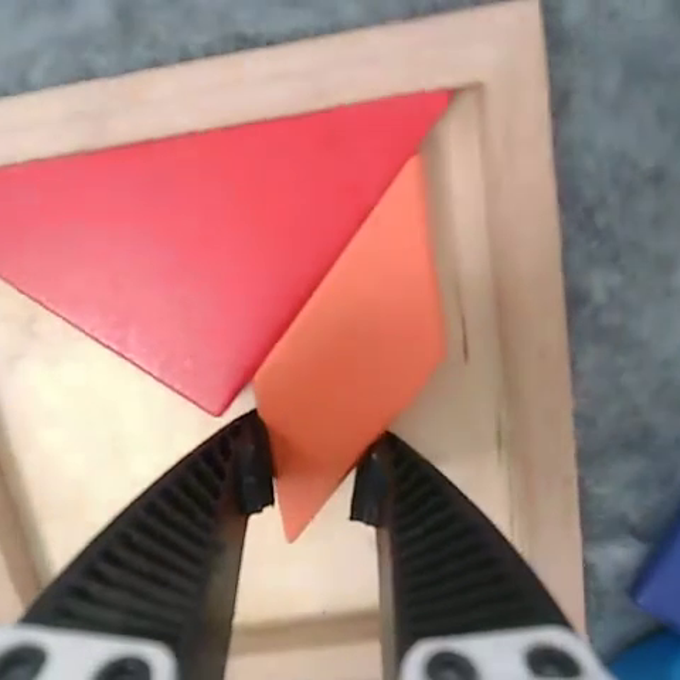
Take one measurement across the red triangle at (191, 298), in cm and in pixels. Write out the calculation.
Physical size ≈ 5.0 cm
Edge pixels: (164, 139), (212, 413)
Size in the image = √((212 − 164)² + (413 − 139)²) = 278 px
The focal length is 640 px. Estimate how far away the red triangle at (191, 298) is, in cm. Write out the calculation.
Depth = focal length × physical size ÷ size in the image = 640 × 5.0 ÷ 278 = 11.5 cm
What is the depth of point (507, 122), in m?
0.107
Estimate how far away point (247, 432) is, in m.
0.115
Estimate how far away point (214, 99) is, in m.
0.109
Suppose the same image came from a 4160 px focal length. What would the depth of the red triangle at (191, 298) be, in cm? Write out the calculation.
Depth = focal length × physical size ÷ size in the image = 4160 × 5.0 ÷ 278 = 74.8 cm
